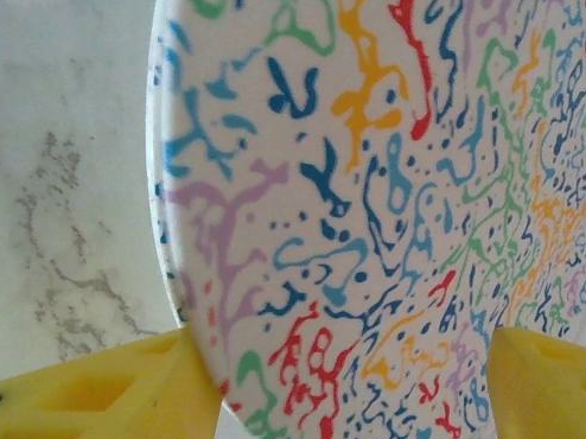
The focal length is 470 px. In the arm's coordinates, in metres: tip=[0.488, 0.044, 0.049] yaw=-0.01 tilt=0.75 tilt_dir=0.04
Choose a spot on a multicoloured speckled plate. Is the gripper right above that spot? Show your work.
Multicoloured speckled plate: at (414, 121)
Spot straight below the gripper: (311, 315)
Offset right in the picture ~ 0.034 m
Offset up in the picture ~ 0.037 m
Picture right, in the arm's axes = (cos(yaw), sin(yaw)) = (cos(-0.01), sin(-0.01)) = (1.000, -0.010)
Picture up, in the arm's axes = (-sin(yaw), cos(yaw)) = (0.010, 1.000)
Move = offset right * picture right + offset up * picture up = 0.034 * (1.000, -0.010) + 0.037 * (0.010, 1.000) = (0.034, 0.037) m
Target = tip + move = (0.488, 0.044) + (0.034, 0.037) = (0.522, 0.081) m
Distance to move = sqrt(0.034**2 + 0.037**2) = 0.050 m
Lined up (within 0.02 m)? 0.050 >= 0.02, so no
